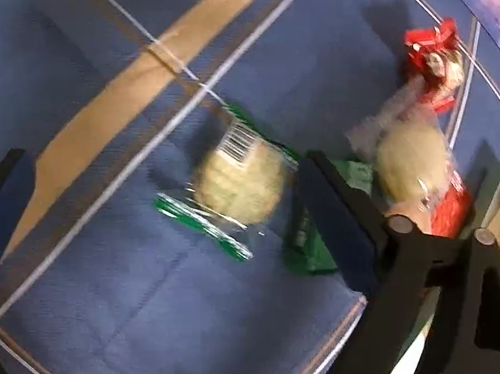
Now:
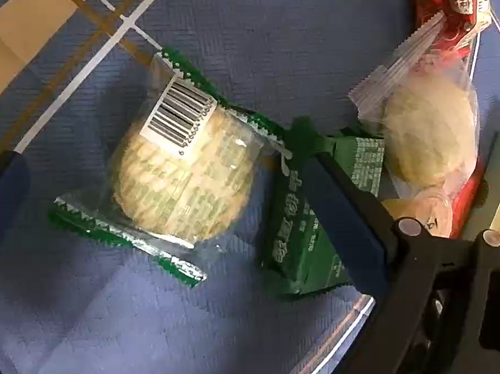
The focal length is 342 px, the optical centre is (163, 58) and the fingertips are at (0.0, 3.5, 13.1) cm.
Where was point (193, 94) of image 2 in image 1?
[247, 131]
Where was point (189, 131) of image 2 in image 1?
[245, 153]
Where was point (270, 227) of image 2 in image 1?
[294, 223]
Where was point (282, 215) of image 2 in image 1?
[302, 214]
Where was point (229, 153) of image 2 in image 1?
[267, 168]
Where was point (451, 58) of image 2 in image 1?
[428, 109]
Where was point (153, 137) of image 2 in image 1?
[223, 155]
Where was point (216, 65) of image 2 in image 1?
[260, 115]
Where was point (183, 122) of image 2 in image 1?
[242, 147]
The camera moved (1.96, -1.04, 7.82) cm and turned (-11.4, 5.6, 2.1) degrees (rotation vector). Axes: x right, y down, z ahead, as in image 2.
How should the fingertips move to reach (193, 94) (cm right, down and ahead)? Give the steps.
In image 1: (247, 131)
Lens distortion: too large to triangulate
Estimated depth ≈ 11.6 cm
Right of the camera = (x − centre x) × depth ÷ focal length = (193 − 163) × 11.6 ÷ 342 = 1.0 cm
Down from the camera = (y − centre y) × depth ÷ focal length = (94 − 58) × 11.6 ÷ 342 = 1.2 cm
Offset = (right, down, depth) − fingertips = (1.0, 1.2, 11.6) − (0.0, 3.5, 13.1) = (1.0, -2.3, -1.5) cm
Between the fingers? no
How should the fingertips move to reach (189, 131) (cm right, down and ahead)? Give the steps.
In image 1: (245, 153)
Lens distortion: too large to triangulate
Estimated depth ≈ 11.2 cm
Right of the camera = (x − centre x) × depth ÷ focal length = (189 − 163) × 11.2 ÷ 342 = 0.9 cm
Down from the camera = (y − centre y) × depth ÷ focal length = (131 − 58) × 11.2 ÷ 342 = 2.4 cm
Offset = (right, down, depth) − fingertips = (0.9, 2.4, 11.2) − (0.0, 3.5, 13.1) = (0.9, -1.1, -1.9) cm
Between the fingers? maybe
